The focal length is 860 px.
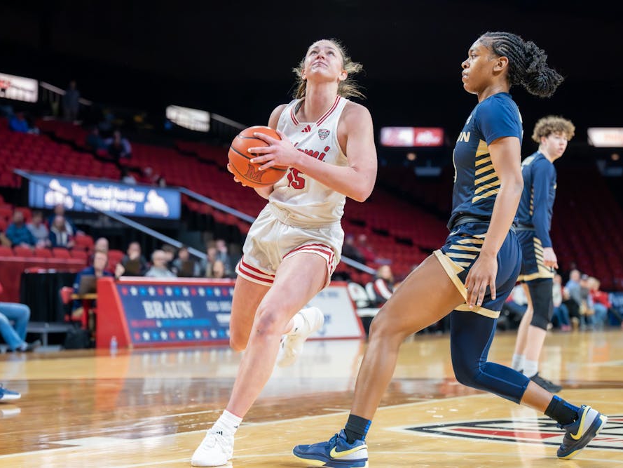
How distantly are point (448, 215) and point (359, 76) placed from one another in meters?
6.17

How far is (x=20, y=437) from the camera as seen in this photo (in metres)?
4.34

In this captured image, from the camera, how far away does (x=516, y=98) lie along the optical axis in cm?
2818

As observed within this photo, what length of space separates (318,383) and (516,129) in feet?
13.3

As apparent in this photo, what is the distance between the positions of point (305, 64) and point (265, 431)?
193 cm

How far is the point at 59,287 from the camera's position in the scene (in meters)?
12.9

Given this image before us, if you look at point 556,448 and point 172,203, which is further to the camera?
point 172,203

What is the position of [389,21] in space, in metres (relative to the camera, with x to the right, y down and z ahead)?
(2.43, -6.63, 26.82)

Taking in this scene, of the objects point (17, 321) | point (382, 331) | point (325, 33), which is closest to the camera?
point (382, 331)

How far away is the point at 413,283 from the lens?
11.9 ft

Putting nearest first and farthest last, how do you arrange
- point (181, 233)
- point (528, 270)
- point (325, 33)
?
point (528, 270) < point (181, 233) < point (325, 33)

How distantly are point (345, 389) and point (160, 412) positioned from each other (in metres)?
1.86

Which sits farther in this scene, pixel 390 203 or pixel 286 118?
pixel 390 203

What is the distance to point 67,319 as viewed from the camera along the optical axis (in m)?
13.1

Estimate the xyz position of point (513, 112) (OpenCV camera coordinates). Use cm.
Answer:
(86, -52, 366)

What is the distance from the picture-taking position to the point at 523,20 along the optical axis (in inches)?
1031

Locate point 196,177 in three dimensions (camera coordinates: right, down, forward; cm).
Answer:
(-318, -155, 2389)

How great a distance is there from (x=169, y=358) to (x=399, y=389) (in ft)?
13.8

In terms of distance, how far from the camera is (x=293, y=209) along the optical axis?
4010 millimetres

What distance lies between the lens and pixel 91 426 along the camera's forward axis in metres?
4.76

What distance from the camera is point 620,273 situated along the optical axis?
91.1 feet

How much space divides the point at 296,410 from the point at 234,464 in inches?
74.3

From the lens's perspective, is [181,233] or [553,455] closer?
[553,455]
